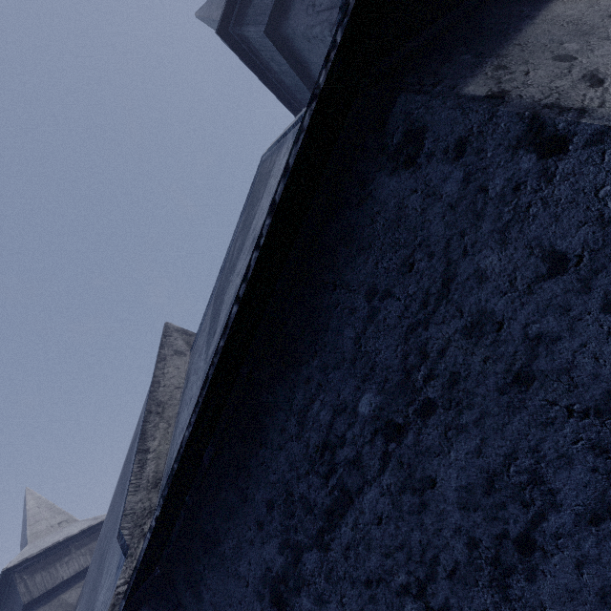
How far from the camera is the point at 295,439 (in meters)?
2.88

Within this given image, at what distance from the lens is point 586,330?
71.9 inches

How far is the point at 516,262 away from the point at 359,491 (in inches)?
83.9

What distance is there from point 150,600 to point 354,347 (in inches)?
158

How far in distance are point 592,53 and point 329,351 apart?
3065mm

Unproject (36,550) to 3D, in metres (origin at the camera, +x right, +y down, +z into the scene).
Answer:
(-11.52, 10.50, 13.09)

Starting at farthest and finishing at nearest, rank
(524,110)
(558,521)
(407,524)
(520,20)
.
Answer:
1. (520,20)
2. (407,524)
3. (524,110)
4. (558,521)

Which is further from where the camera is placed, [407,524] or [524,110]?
[407,524]

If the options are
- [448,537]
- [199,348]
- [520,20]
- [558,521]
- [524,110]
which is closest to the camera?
[558,521]

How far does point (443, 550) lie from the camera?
7.26ft

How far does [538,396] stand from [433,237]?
4.11 feet

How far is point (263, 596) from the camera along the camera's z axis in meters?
3.05

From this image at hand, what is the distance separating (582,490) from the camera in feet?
5.98

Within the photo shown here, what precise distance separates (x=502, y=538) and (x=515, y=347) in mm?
1278

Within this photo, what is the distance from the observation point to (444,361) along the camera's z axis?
7.30 feet

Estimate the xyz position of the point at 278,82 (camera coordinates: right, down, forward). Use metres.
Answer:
(-0.97, -7.94, 10.88)

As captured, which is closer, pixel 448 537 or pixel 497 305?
pixel 497 305

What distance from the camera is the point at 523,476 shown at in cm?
197

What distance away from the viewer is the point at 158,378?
24.5 feet

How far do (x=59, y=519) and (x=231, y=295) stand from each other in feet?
62.9

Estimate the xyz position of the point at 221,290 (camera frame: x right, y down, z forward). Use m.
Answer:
(-1.79, -0.31, 6.49)

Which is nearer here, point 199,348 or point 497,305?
point 497,305

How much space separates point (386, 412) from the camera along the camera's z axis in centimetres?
244
